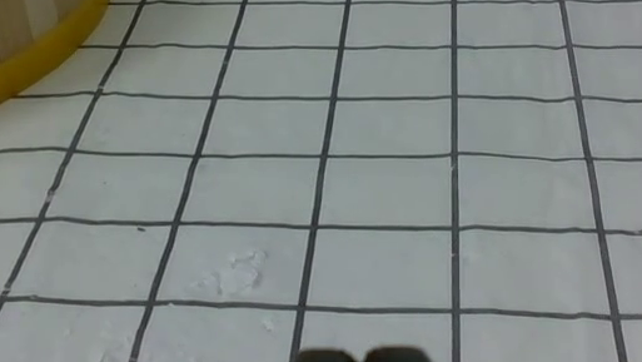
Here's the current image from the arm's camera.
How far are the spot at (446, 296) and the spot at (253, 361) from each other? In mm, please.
Straight line: 63 mm.
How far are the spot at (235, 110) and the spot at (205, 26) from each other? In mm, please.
Straight line: 71 mm.
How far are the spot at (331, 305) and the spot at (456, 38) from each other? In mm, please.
Straight line: 167 mm.
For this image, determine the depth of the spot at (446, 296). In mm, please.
About 349 mm.
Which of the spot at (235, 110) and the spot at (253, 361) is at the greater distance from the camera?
The farther one is the spot at (235, 110).
